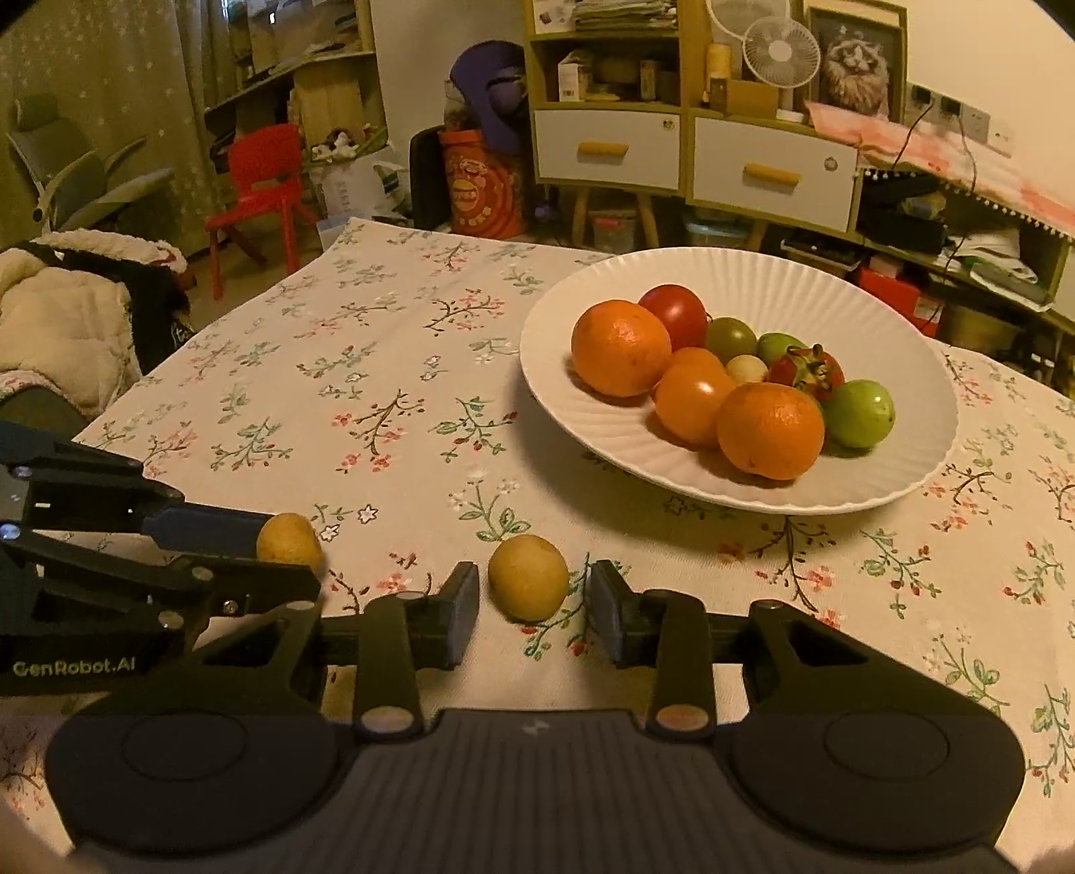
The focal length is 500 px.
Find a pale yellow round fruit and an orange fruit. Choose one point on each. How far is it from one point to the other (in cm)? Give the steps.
Pale yellow round fruit: at (528, 569), depth ≈ 12.7 cm
Orange fruit: at (621, 347), depth ≈ 15.4 cm
Offset in the image plane ≈ 7.0 cm
Depth offset = 15.4 − 12.7 = 2.7 cm
Straight-line distance = √(offset in the image plane² + depth offset²) = √(7.0² + 2.7²) = 7.5 cm
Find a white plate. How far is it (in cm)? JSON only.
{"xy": [766, 292], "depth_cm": 21.4}
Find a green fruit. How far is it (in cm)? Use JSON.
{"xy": [860, 411], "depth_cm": 12.9}
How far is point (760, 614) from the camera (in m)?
0.080
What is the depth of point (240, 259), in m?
1.291
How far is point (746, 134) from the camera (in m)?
0.663
